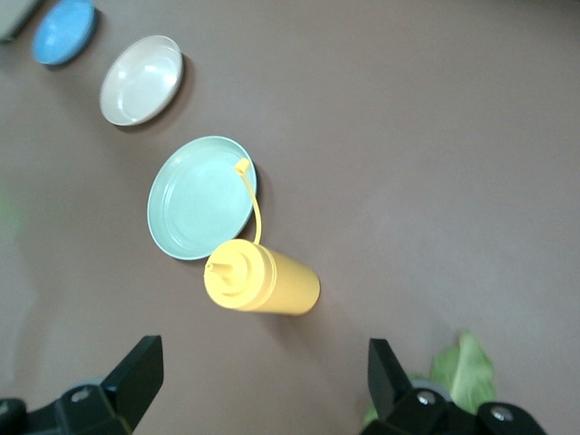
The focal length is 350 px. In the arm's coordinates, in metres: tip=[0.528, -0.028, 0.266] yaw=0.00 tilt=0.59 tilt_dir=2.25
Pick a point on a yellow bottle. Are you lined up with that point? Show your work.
Yellow bottle: at (248, 276)
Going straight down, the gripper lands at: (372, 341)
Offset right in the image ≈ -0.069 m
Offset up in the image ≈ 0.054 m
Image right, in the arm's axes = (cos(yaw), sin(yaw)) = (cos(0.00), sin(0.00)) = (1.000, 0.000)
Image up, in the arm's axes = (-sin(yaw), cos(yaw)) = (0.000, 1.000)
Move = offset right × image right + offset up × image up = -0.069 × (1.000, 0.000) + 0.054 × (0.000, 1.000) = (-0.069, 0.054) m
Goal = tip + move = (0.528, -0.028) + (-0.069, 0.054) = (0.459, 0.026) m
Length of the move = √((-0.069)² + 0.054²) = 0.088 m
Lined up (within 0.02 m)? 0.088 ≥ 0.02, so no
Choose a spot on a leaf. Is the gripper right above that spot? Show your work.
Leaf: at (462, 367)
Going straight down, the gripper lands at: (372, 341)
Offset right in the image ≈ 0.089 m
Offset up in the image ≈ -0.025 m
Image right, in the arm's axes = (cos(yaw), sin(yaw)) = (cos(0.00), sin(0.00)) = (1.000, 0.000)
Image up, in the arm's axes = (-sin(yaw), cos(yaw)) = (0.000, 1.000)
Move = offset right × image right + offset up × image up = 0.089 × (1.000, 0.000) + (-0.025) × (0.000, 1.000) = (0.089, -0.025) m
Goal = tip + move = (0.528, -0.028) + (0.089, -0.025) = (0.617, -0.053) m
Length of the move = √(0.089² + (-0.025)²) = 0.092 m
Lined up (within 0.02 m)? 0.092 ≥ 0.02, so no
